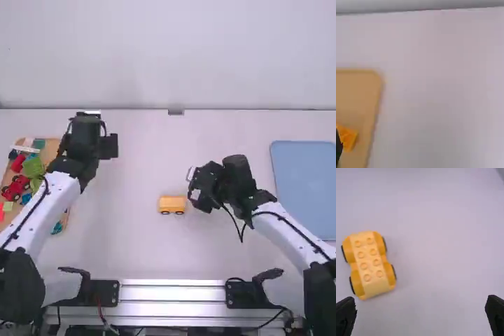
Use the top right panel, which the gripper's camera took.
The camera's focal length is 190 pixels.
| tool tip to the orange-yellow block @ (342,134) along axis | 15 centimeters |
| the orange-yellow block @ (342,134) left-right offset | Left by 14 centimeters |
